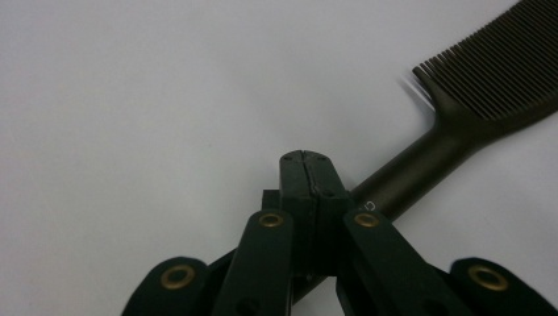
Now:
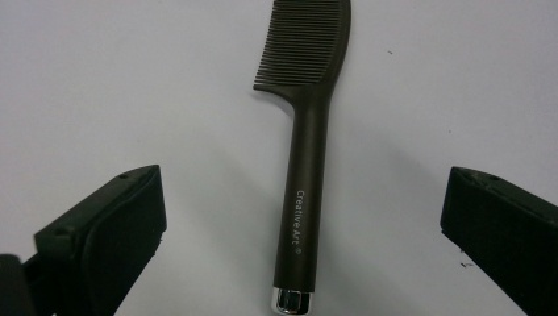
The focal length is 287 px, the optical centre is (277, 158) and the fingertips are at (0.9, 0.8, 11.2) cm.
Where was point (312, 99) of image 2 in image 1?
[465, 132]
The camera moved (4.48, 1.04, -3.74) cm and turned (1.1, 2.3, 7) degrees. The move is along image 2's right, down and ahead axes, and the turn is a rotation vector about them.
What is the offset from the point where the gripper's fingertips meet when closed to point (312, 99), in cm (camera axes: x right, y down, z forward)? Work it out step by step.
In image 1: (465, 132)
Lens distortion: small
With the camera's turn undone = (465, 132) rotated by (-1.1, -2.3, -7) degrees = (445, 117)
Shift in x = 445 − 312 = 133 px
Pixels from centre = 445 − 277 = 168 px
Depth = (focal length × move right − pixels from centre × move ahead) ÷ shift = (287 × 4.48 − 168 × (-3.74)) ÷ 133 = (1285.76 − (-628.32)) ÷ 133 = 1914.08 ÷ 133 = 14.4 cm
Right of the camera = (x − centre x) × depth ÷ focal length = (312 − 277) × 14.4 ÷ 287 = 1.8 cm
Down from the camera = (y − centre y) × depth ÷ focal length = (99 − 158) × 14.4 ÷ 287 = -3.0 cm
From the fingertips = (right, down, depth) − fingertips = (1.8, -3.0, 14.4) − (0.9, 0.8, 11.2) = (0.9, -3.8, 3.2) cm
Between the fingers? no
